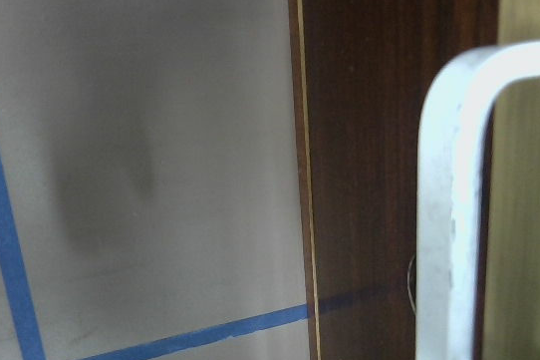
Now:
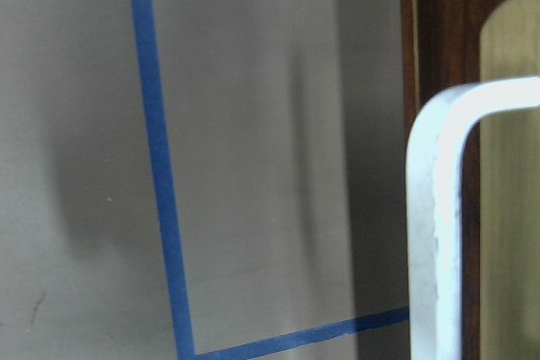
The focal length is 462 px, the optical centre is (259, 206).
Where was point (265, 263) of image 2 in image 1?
[128, 263]
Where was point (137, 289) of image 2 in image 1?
out of view
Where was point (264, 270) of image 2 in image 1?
[127, 271]
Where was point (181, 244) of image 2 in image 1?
[20, 244]
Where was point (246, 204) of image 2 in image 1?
[100, 198]
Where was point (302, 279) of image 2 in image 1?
[175, 280]
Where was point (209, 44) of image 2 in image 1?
[39, 8]
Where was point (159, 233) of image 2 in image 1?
out of view
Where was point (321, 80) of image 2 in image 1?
[187, 52]
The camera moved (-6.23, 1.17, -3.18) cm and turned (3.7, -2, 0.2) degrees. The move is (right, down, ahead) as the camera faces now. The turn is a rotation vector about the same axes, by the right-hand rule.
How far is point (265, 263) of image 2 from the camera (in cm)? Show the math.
Match in image 1: (128, 263)
Lens distortion: small
Without the rotation = (128, 263) rotated by (-3.7, 2, -0.2) degrees = (144, 293)
Disparity in x = 144 − 265 = -121 px
Pixels from centre = 144 − 259 = -115 px
Depth = (focal length × move right − pixels from centre × move ahead) ÷ disparity = (462 × (-6.23) − (-115) × (-3.18)) ÷ (-121) = (-2878.26 − 365.7) ÷ (-121) = -3243.96 ÷ (-121) = 26.8 cm
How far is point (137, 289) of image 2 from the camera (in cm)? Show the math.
Match in image 1: out of view, so can't triangulate
Depth by eye ≈ 24.7 cm
